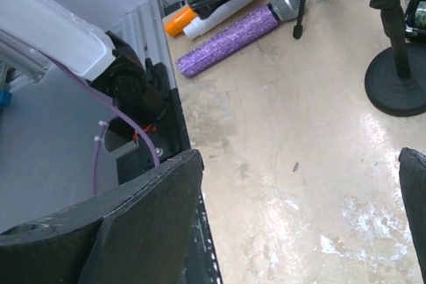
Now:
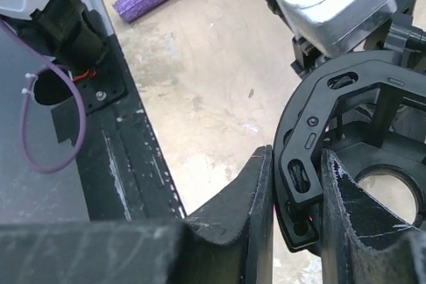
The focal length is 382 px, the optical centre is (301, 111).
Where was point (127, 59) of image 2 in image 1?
[185, 115]
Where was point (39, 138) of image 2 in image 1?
[104, 186]
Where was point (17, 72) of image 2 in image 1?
[93, 118]
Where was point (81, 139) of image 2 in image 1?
hidden
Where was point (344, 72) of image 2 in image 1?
moved
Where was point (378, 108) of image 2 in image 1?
moved
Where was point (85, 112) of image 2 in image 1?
[144, 167]
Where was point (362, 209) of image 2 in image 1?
on the gripper
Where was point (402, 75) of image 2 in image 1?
moved
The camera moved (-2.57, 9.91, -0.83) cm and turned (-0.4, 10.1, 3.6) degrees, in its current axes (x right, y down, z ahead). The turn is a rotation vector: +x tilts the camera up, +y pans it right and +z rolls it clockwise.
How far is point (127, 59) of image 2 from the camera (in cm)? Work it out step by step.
In image 1: (185, 115)
Lens distortion: small
Without the rotation = (185, 115) rotated by (0.4, -10.1, -3.6) degrees = (107, 123)
Disparity in y = 123 - 59 = 64 px
Pixels from centre = 123 - 111 = 12 px
Depth = (focal length * move down - pixels from centre * move ahead) / disparity = (382 * 9.91 - 12 * (-0.83)) / 64 = (3785.62 - (-9.96)) / 64 = 3795.58 / 64 = 59.3 cm
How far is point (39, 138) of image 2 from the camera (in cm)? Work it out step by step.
In image 1: (104, 186)
Lens distortion: too large to triangulate
Estimated depth ~ 54.5 cm
